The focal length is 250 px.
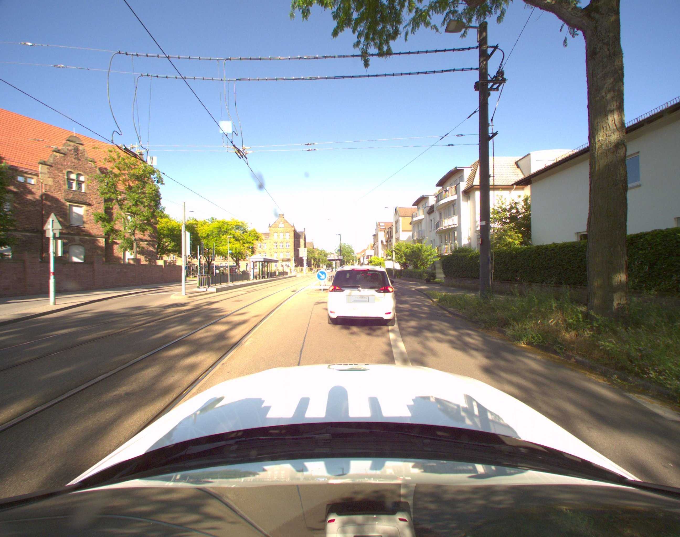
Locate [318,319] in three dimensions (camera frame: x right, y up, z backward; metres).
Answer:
(-0.80, -1.54, -7.62)

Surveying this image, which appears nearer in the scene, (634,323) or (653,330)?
(653,330)

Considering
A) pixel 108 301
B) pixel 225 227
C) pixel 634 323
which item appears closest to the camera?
pixel 634 323

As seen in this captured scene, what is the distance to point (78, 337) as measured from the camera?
614cm

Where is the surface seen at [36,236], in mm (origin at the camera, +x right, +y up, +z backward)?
(-34228, 3316, -28251)

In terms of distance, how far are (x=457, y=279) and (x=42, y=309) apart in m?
21.0

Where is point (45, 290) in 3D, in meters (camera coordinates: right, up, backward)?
(-19.18, -1.51, -16.29)

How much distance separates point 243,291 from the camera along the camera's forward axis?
18285 millimetres

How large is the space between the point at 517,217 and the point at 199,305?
71.0ft

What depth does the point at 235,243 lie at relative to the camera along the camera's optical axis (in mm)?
52567

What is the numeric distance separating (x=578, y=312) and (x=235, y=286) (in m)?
21.1

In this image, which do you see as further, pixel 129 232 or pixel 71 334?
pixel 129 232

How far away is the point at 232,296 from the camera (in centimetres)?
1488

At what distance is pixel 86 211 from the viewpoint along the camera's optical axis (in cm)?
3140

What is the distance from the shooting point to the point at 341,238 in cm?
2556

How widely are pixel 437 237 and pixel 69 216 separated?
4394 centimetres

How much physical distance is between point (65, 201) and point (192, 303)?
105 ft

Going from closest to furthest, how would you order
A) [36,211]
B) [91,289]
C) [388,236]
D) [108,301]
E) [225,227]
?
[108,301] < [91,289] < [36,211] < [225,227] < [388,236]

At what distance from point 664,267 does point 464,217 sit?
1941cm

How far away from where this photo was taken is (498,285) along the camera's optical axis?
1277cm

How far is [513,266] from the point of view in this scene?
37.7ft

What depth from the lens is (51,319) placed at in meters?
8.78

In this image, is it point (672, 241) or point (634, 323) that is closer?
point (634, 323)
